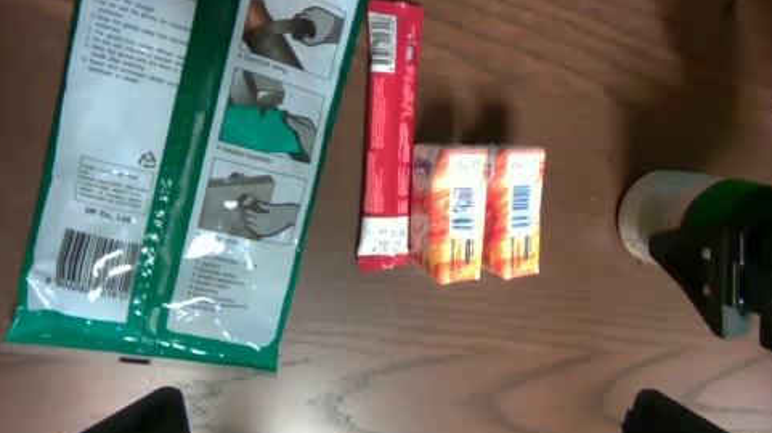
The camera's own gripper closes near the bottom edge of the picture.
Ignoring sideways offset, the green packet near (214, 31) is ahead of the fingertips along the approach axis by 208 mm.
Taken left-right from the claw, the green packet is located 94 mm to the left.
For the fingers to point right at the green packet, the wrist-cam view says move up.
